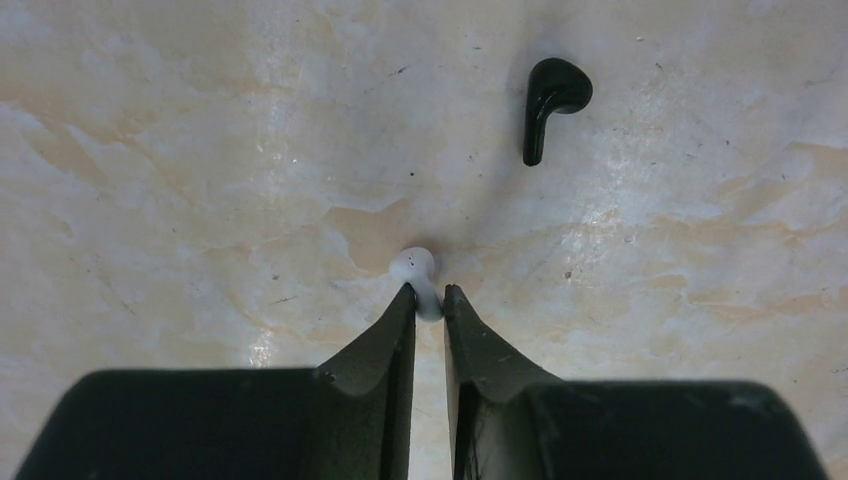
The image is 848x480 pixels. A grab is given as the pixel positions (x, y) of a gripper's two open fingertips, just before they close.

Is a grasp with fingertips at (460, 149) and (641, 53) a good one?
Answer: Yes

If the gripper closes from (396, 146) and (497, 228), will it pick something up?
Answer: No

